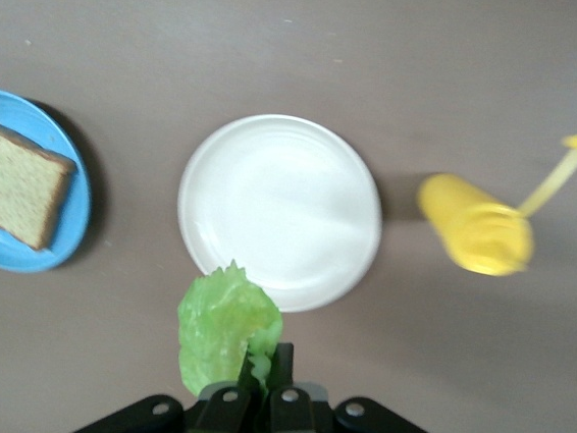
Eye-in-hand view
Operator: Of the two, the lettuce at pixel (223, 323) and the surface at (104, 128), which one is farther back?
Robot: the surface at (104, 128)
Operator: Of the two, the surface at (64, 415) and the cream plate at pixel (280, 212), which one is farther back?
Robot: the surface at (64, 415)
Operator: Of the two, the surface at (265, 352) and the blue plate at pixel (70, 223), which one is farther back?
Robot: the blue plate at pixel (70, 223)
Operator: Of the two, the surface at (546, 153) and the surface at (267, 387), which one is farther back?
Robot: the surface at (546, 153)
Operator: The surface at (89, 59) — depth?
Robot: 40.7 centimeters
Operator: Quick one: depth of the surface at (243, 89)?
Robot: 38.7 centimeters
